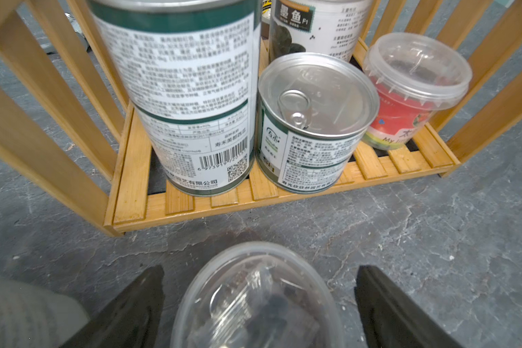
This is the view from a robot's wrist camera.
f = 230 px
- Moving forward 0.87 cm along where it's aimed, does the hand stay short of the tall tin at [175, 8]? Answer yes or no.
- yes
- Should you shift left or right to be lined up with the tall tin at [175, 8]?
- left
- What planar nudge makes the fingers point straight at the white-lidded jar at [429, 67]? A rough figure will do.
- right by 13 cm, up by 6 cm
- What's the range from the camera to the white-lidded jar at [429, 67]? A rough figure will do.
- 17 cm
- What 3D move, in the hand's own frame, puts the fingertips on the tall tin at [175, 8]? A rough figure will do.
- left by 3 cm, up by 9 cm, forward by 2 cm
